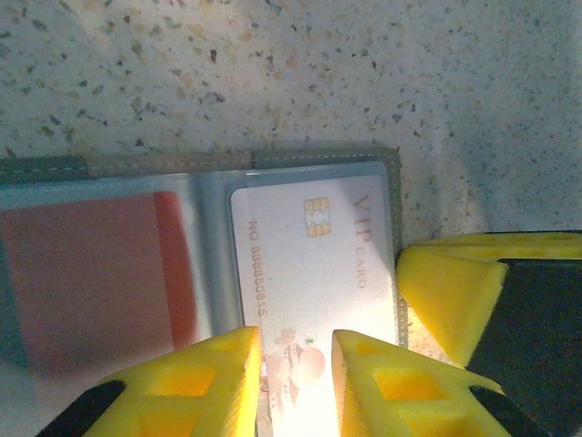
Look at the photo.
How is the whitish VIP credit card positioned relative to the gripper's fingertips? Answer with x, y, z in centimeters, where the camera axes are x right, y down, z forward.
(0.6, -2.7, 2.2)

